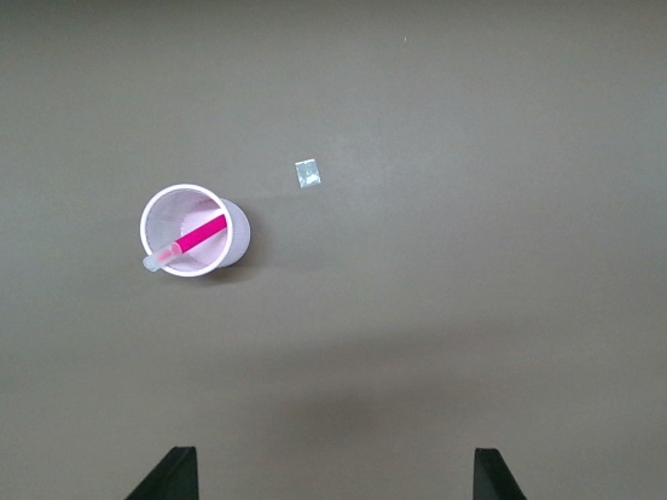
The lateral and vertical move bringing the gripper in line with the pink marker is 189mm left and 60mm up.
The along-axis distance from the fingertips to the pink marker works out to 291mm.
